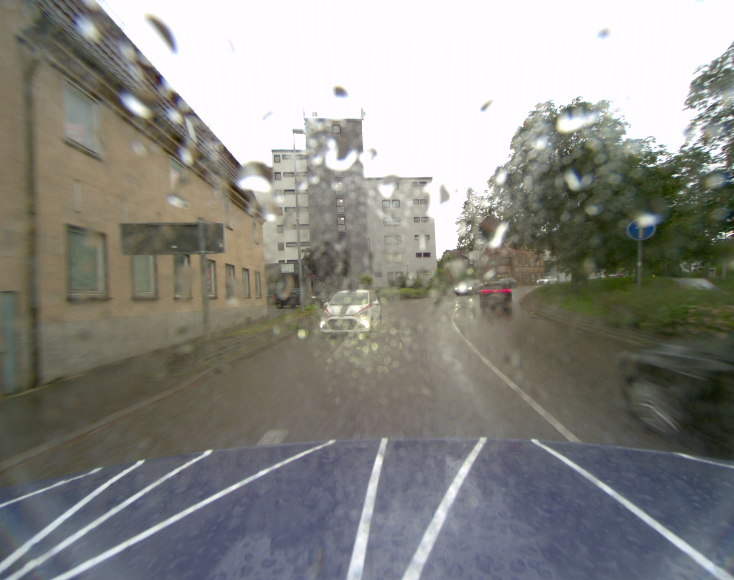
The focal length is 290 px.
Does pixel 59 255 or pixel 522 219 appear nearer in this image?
pixel 59 255

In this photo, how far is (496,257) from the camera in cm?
5509

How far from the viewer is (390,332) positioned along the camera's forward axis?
34.9ft

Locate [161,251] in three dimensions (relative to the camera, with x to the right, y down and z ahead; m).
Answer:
(-4.78, -0.89, 7.20)

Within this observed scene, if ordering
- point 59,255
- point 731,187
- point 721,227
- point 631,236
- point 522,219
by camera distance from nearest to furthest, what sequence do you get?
point 59,255
point 631,236
point 721,227
point 731,187
point 522,219

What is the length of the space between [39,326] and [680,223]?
61.0ft

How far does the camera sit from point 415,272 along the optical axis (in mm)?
44450

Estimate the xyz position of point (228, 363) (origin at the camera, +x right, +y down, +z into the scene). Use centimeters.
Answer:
(-302, 162, 668)

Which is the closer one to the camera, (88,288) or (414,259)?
(88,288)

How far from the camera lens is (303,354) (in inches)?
306

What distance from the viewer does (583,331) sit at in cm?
875

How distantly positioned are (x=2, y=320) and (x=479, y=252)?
218 feet

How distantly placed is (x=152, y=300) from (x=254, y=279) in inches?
318

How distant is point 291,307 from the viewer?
25.8 m

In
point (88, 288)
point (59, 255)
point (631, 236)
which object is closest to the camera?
point (59, 255)

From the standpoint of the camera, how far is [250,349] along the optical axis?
7.83 m

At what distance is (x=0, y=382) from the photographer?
202 inches

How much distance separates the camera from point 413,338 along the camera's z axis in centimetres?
926

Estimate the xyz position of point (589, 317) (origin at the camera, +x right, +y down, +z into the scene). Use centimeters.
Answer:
(782, 95, 969)

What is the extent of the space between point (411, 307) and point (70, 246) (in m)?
16.7

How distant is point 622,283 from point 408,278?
23.7m

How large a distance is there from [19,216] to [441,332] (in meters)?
10.3

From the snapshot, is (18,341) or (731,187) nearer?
(18,341)
